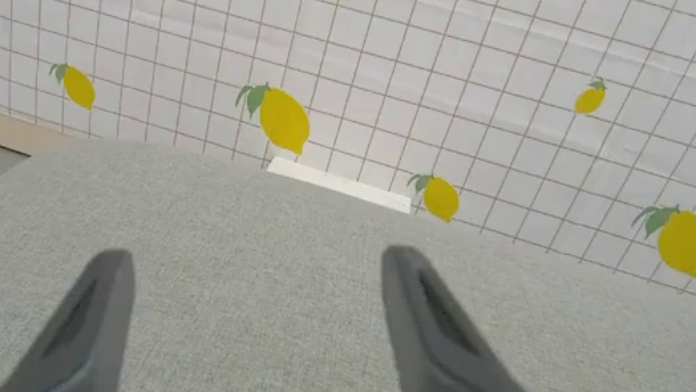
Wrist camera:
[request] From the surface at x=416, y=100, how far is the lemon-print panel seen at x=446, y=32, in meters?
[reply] 0.100 meters
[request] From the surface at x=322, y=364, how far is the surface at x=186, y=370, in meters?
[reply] 0.065 meters
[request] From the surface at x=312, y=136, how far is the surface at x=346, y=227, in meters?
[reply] 0.573 meters
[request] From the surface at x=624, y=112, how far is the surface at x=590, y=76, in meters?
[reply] 0.067 meters
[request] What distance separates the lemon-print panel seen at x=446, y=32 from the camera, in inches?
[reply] 36.0 inches
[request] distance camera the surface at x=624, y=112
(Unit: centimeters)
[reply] 93.4 centimeters
